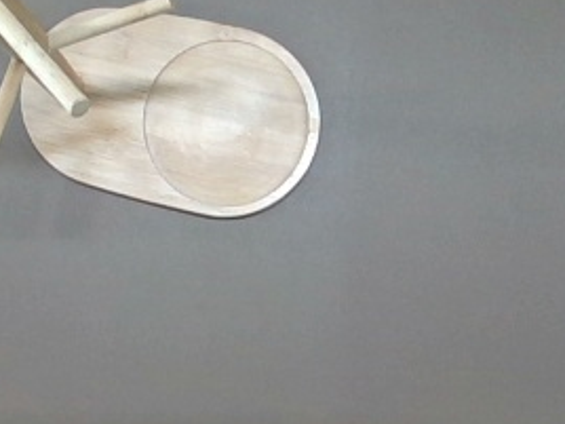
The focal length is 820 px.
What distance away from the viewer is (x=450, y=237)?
62.1 centimetres

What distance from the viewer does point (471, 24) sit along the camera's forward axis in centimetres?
63.1

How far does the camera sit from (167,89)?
1.986 ft

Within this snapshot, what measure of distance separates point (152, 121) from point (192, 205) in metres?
0.07

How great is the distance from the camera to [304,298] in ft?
2.00

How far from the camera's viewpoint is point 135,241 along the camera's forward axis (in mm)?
603

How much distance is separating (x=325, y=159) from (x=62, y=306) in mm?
224

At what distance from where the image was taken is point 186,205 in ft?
1.97

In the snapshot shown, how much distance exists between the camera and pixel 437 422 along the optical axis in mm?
611

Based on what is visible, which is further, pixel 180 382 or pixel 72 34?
pixel 180 382

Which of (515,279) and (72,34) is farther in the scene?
(515,279)

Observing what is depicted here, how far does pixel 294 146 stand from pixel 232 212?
6.5 centimetres

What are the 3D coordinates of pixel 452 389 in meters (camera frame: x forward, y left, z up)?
(0.614, -0.127, -0.133)

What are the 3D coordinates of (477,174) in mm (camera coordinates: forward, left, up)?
(625, -142, 26)

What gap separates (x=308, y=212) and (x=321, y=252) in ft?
0.10

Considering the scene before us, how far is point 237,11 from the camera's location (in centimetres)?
61.9

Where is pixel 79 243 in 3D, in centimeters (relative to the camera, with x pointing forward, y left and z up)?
(60.0, 15.1, -2.4)

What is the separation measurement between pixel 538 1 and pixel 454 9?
6.1 centimetres

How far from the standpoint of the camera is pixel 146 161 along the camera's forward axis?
1.973ft

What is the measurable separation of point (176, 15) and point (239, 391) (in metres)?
0.28
